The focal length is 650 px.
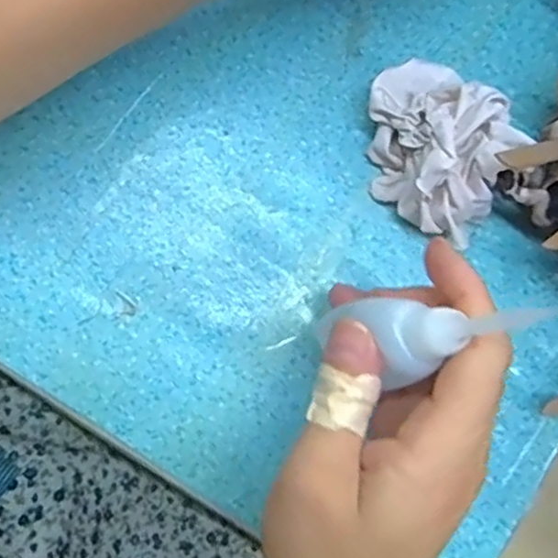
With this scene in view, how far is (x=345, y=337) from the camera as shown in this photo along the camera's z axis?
228 millimetres

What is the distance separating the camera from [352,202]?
0.308 metres

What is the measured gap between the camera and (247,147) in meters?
0.307

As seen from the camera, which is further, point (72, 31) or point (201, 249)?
point (201, 249)

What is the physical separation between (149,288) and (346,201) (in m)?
0.101

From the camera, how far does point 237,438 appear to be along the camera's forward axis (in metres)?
0.293

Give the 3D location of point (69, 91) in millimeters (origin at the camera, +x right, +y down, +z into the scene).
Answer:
(-100, -90, 302)

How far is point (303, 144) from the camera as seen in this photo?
30.9 centimetres

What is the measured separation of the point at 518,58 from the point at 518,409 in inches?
6.64

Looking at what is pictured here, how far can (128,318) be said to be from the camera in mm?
294

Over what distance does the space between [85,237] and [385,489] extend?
0.174 metres

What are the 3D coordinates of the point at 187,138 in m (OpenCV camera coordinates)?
(-0.043, -0.067, 0.305)

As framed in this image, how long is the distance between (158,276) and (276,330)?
59 mm

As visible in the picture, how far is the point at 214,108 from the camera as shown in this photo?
0.307 metres

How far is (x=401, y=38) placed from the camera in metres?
0.319

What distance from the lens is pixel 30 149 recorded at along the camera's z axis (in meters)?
0.299

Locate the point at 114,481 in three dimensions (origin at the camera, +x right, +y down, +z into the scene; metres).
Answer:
(-0.110, 0.135, 0.438)

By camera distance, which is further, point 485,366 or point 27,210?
point 27,210

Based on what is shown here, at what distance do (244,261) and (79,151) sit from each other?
0.307ft

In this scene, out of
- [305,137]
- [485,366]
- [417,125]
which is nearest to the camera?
[485,366]

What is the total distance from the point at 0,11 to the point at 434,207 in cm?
18.8

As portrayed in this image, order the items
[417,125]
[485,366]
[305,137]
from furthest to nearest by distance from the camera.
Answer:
[305,137]
[417,125]
[485,366]
